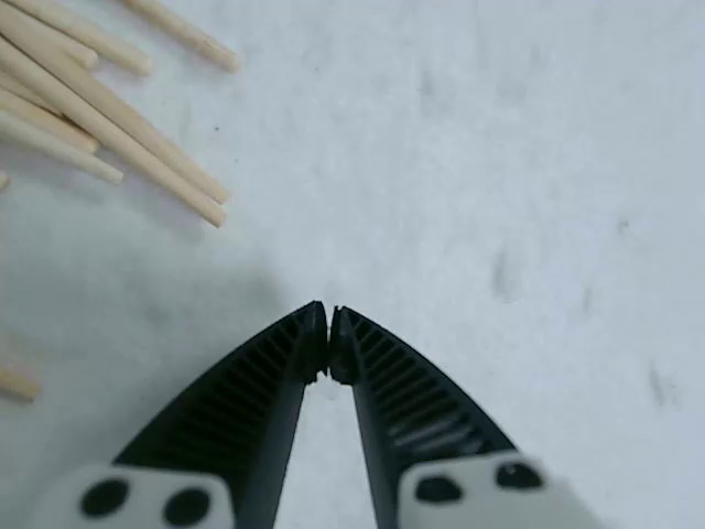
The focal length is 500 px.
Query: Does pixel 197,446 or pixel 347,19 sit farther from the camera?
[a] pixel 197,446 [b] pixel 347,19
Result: [b]
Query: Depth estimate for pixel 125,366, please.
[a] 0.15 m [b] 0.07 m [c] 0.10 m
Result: [a]
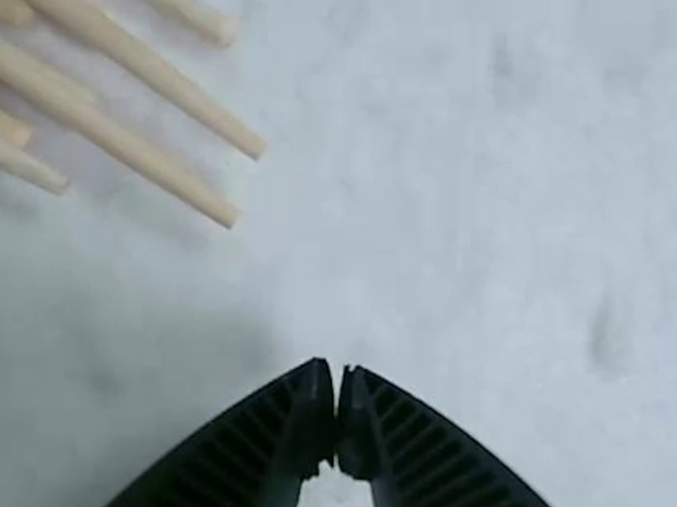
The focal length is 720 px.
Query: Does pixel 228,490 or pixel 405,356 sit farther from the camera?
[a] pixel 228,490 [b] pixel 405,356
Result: [b]
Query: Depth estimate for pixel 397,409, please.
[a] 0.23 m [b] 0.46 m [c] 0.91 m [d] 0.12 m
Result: [d]
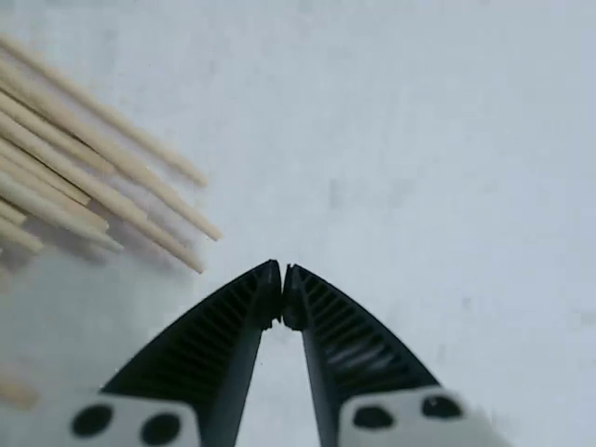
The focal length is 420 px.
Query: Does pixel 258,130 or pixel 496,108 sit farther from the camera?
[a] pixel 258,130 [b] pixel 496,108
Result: [b]
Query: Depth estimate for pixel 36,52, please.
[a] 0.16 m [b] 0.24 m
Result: [a]
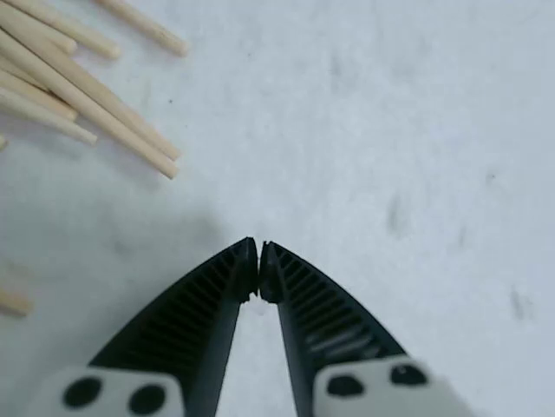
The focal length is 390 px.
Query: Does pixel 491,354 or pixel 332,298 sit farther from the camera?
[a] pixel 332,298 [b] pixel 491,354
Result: [b]
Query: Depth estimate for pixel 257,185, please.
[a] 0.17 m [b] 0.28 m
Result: [a]
